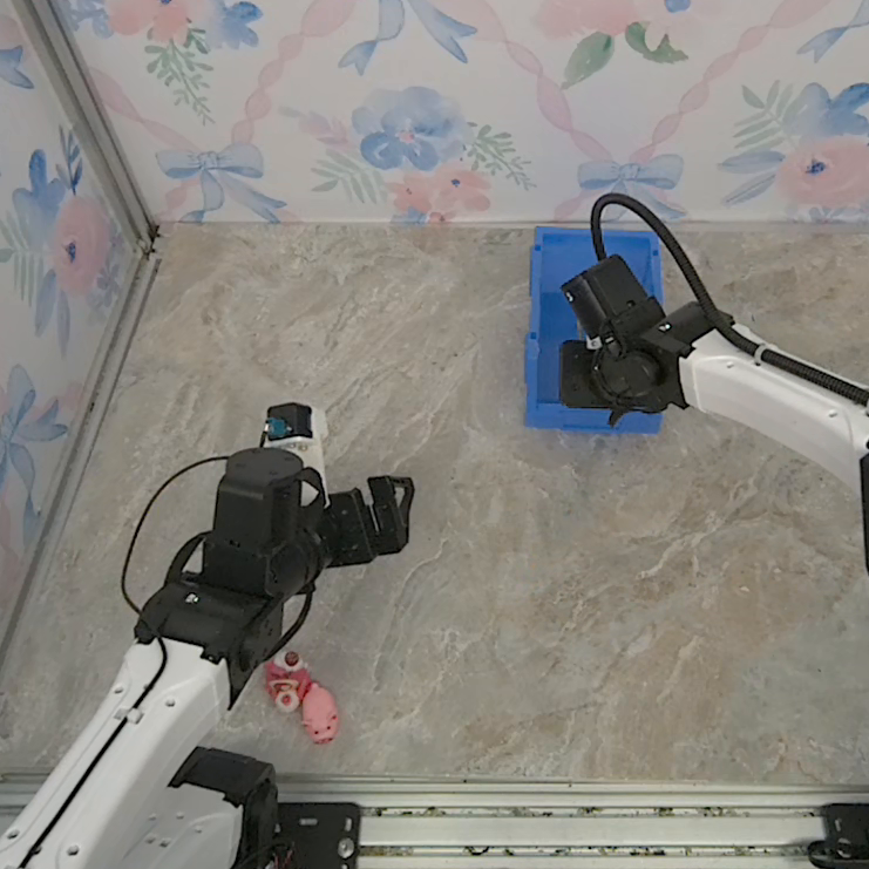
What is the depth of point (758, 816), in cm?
78.6
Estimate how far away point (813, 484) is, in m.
0.979
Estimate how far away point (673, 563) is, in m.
0.926
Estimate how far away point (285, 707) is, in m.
0.815
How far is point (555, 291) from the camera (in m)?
1.134
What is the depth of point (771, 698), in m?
0.843
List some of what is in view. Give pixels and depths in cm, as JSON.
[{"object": "pink toy shoe", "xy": [286, 680], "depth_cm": 80.6}, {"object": "white blue bottle", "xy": [292, 426], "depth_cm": 74.3}]
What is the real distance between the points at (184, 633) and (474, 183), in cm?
76.1
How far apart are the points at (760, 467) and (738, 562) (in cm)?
12.1
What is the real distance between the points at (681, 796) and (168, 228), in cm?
96.5
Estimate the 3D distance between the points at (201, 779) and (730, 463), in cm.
61.7
